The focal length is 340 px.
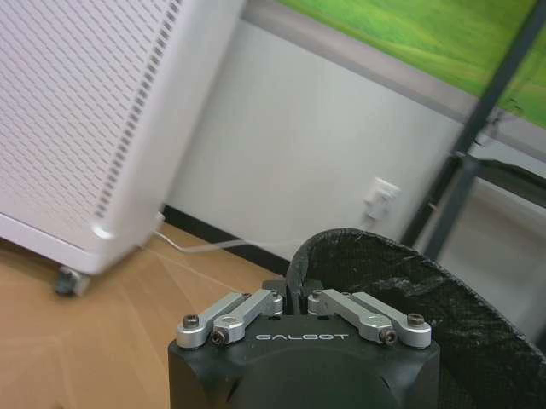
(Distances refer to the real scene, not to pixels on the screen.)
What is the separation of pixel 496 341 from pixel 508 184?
0.803 m

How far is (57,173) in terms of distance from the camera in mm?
572

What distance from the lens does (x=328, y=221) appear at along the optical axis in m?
1.117

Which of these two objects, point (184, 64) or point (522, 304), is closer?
point (184, 64)

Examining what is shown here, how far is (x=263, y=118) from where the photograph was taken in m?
1.062

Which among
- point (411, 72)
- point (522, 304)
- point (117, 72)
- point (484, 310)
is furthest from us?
point (522, 304)

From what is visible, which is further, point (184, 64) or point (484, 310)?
point (184, 64)

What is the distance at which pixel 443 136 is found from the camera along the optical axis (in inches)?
40.96

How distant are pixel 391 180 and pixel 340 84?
33.9cm

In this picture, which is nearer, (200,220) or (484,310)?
(484,310)

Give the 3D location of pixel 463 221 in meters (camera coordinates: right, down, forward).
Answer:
(0.614, 0.037, 1.084)

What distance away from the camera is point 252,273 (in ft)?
3.511

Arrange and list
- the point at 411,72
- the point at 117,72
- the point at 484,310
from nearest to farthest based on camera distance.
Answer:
the point at 484,310 → the point at 117,72 → the point at 411,72

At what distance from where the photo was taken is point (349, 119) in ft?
3.435

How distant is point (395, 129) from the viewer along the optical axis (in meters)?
1.045

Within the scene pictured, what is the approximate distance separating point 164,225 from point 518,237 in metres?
1.162

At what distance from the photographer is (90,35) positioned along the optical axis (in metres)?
0.525

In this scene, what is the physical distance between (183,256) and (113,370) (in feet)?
1.550

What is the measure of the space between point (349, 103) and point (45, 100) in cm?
79.5

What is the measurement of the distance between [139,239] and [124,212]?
194 millimetres

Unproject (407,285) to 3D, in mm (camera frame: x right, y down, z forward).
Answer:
(118, 68, 297)

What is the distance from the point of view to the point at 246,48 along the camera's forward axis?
1.023 metres

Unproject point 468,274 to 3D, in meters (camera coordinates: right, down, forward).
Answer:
(0.652, 0.219, 1.121)
